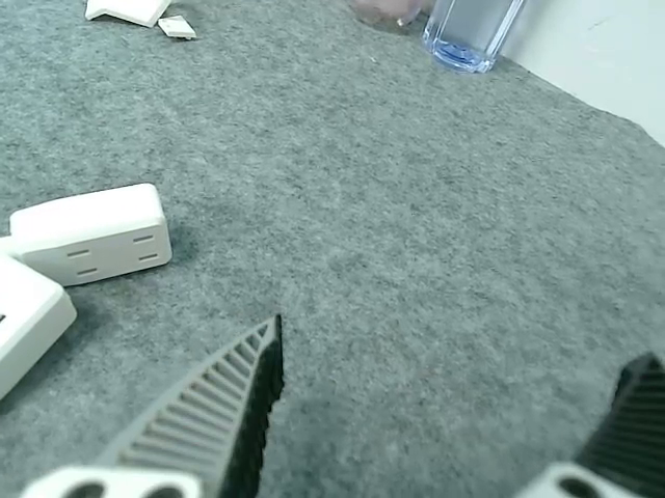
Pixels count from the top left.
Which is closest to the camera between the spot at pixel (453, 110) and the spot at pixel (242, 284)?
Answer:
Pretty sure it's the spot at pixel (242, 284).
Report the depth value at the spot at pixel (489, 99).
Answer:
About 34.4 cm from the camera.
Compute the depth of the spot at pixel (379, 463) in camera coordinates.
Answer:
I'd estimate 16.0 cm.
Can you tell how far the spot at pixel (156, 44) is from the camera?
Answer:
Looks like 29.1 cm.
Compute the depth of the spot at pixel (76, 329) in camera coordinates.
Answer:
Close to 16.6 cm.
